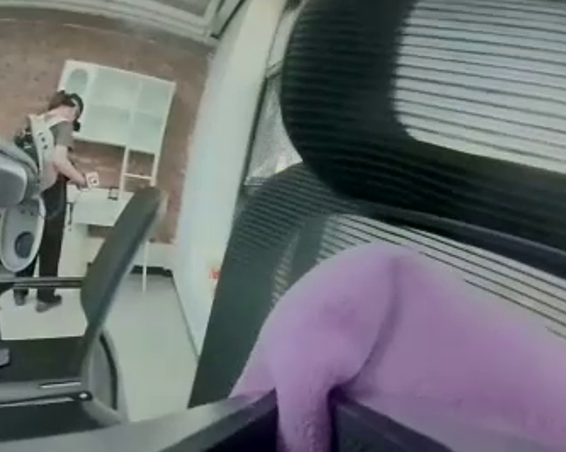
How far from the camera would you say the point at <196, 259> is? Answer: 177.0 cm
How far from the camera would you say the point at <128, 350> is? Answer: 125.2 cm
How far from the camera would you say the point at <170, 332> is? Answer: 153.4 cm
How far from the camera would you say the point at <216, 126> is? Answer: 169.2 cm
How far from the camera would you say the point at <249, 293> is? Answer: 20.5 cm
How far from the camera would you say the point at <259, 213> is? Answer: 21.2 cm
